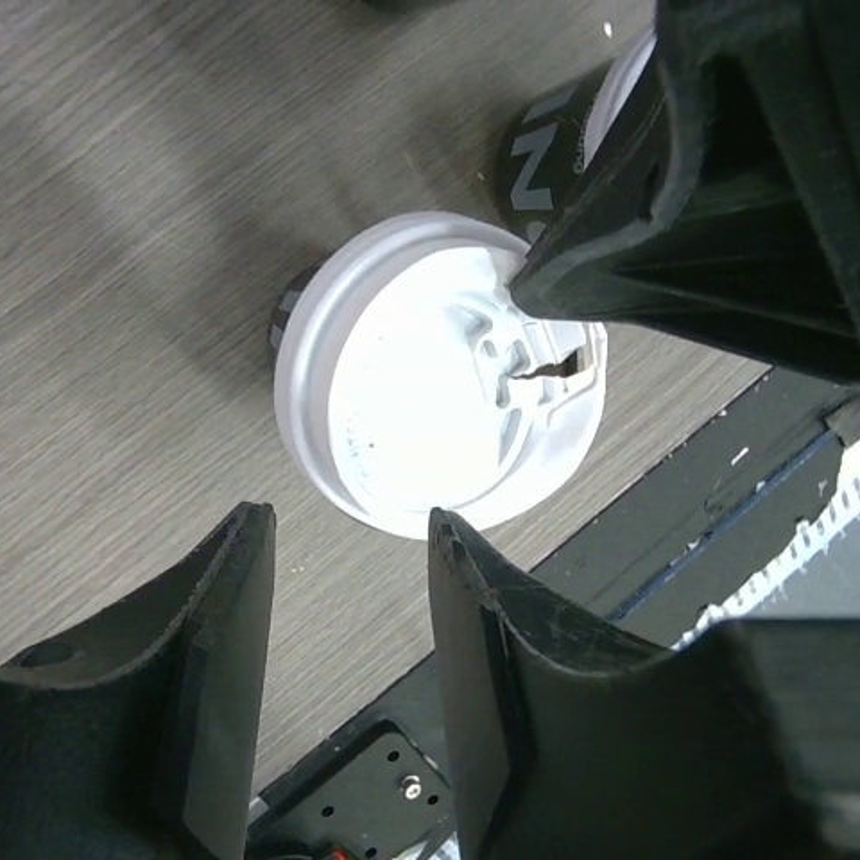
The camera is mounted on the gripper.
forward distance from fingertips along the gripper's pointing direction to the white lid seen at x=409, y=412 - 4 centimeters
